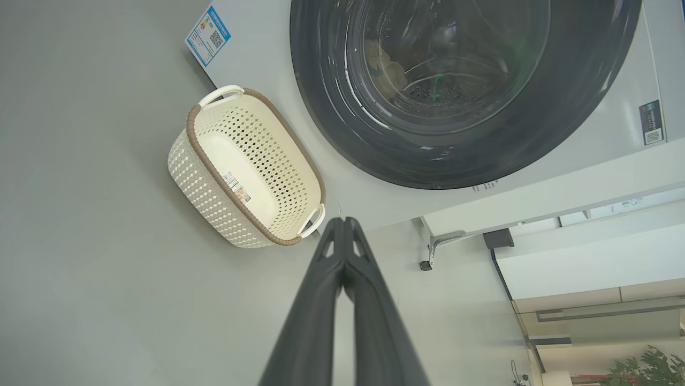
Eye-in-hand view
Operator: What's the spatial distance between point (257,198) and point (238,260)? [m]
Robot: approximately 0.152 m
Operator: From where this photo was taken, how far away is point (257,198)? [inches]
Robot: approximately 24.4 in
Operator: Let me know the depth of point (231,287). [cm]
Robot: approximately 49.7 cm
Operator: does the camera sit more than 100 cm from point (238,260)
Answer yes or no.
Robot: no
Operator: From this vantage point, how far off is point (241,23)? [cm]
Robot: approximately 50.4 cm
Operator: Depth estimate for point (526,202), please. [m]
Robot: approximately 1.168 m
